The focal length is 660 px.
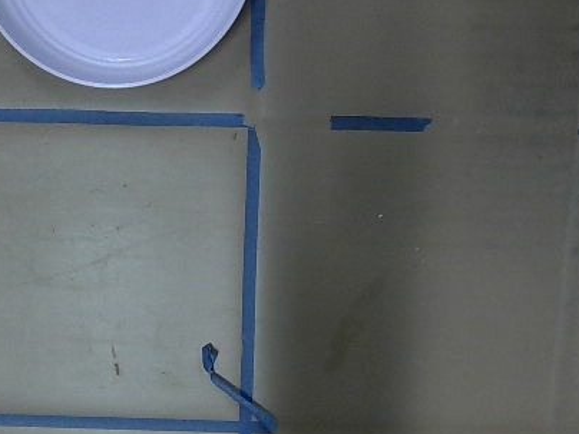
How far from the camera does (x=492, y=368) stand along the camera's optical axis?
20.82 inches

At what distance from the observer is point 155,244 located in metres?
0.502

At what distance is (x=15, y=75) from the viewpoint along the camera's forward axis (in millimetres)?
480

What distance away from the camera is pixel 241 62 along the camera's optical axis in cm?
48.7

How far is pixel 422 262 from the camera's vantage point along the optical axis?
1.689 feet

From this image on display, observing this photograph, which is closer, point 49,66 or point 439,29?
point 49,66

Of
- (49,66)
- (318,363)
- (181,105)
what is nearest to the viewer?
(49,66)

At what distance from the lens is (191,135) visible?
1.615 ft

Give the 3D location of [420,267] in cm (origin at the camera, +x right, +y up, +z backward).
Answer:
(10.0, -3.8, -51.5)

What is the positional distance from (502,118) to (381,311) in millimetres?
170

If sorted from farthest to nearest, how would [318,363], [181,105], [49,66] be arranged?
[318,363] > [181,105] > [49,66]

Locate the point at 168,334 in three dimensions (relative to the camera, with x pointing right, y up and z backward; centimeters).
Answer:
(-9.4, -9.2, -51.1)

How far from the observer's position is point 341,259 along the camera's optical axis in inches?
20.12

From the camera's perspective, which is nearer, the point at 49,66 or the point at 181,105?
the point at 49,66

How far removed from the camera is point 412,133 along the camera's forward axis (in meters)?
0.502

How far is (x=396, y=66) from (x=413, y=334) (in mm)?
204

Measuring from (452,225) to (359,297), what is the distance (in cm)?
8.9

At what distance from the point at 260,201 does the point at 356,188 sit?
7.3 cm

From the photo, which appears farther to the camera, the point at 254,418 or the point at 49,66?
the point at 254,418

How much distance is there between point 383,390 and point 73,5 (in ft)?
1.224

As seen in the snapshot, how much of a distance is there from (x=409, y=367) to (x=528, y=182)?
6.58 inches

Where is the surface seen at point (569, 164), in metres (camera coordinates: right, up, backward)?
(0.208, 0.039, -0.512)

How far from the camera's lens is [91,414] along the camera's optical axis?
0.516 metres
